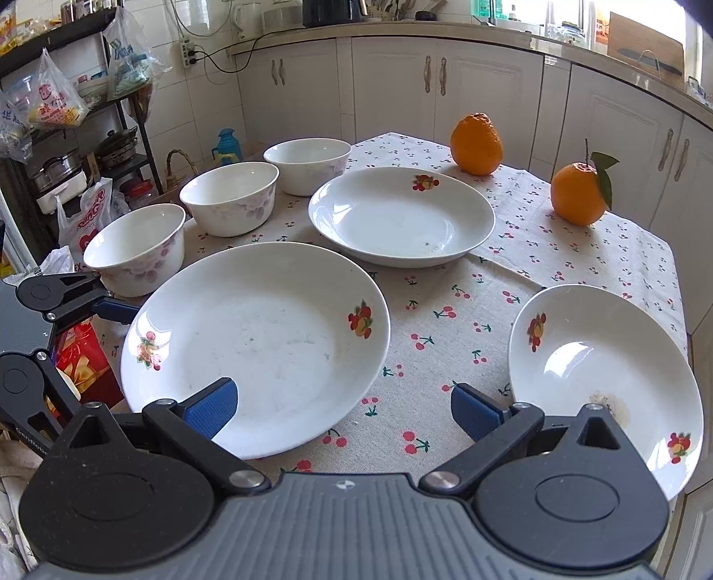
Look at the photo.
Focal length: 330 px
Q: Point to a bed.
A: I can't answer that: there isn't a bed in the photo.
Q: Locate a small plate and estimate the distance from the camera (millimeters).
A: (602, 370), 196 millimetres
